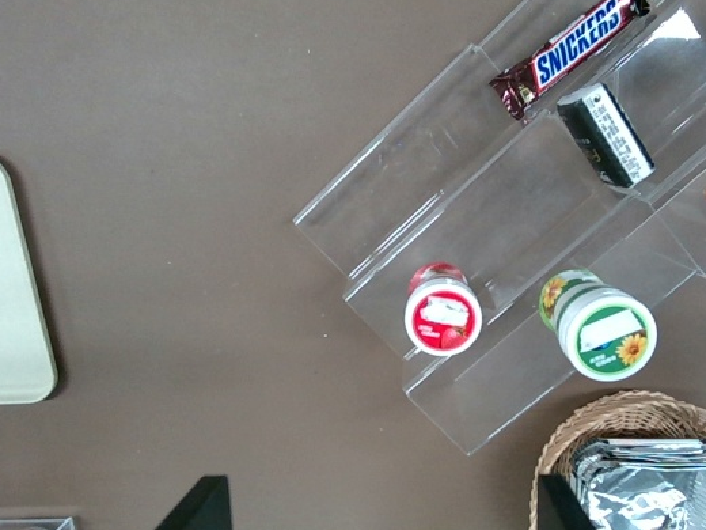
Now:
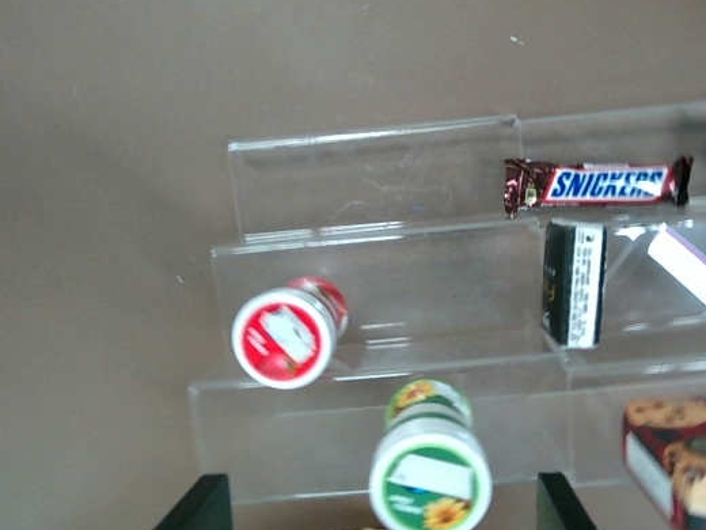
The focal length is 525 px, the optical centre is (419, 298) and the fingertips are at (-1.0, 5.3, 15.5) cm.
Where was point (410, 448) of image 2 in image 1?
[580, 324]
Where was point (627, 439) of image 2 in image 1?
out of view
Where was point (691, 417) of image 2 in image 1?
out of view
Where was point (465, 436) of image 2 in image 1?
[608, 292]
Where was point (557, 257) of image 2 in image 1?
[583, 129]
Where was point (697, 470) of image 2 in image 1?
out of view
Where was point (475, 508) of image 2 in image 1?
[649, 330]
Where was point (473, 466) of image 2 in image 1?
[628, 306]
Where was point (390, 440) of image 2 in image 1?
[563, 329]
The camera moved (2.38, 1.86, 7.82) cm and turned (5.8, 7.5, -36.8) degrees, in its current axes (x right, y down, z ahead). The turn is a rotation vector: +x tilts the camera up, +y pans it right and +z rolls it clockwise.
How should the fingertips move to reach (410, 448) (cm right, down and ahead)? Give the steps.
Match in image 1: (580, 324)
Lens distortion: small
With the camera's turn undone = (580, 324) rotated by (-5.8, -7.5, 36.8) degrees = (451, 443)
Disparity in x = 451 - 410 = 41 px
Pixels from centre = 451 - 419 = 32 px
Depth = (focal length * move right - pixels from centre * move ahead) / disparity = (525 * 2.38 - 32 * 7.82) / 41 = (1249.5 - 250.24) / 41 = 999.26 / 41 = 24.4 cm
Right of the camera = (x - centre x) * depth / focal length = (410 - 419) * 24.4 / 525 = -0.4 cm
Down from the camera = (y - centre y) * depth / focal length = (448 - 298) * 24.4 / 525 = 7.0 cm
From the fingertips = (right, down, depth) - fingertips = (-0.4, 7.0, 24.4) - (-1.0, 5.3, 15.5) = (0.6, 1.7, 8.9) cm
Between the fingers? no
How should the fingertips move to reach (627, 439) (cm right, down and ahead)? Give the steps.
Match in image 1: out of view, so can't triangulate
Depth by eye ≈ 30.5 cm
Right of the camera ≈ 12.2 cm
Down from the camera ≈ 8.3 cm
From the fingertips = (right, down, depth) - fingertips = (12.2, 8.3, 30.5) - (-1.0, 5.3, 15.5) = (13.2, 3.0, 15.0) cm
Between the fingers? no
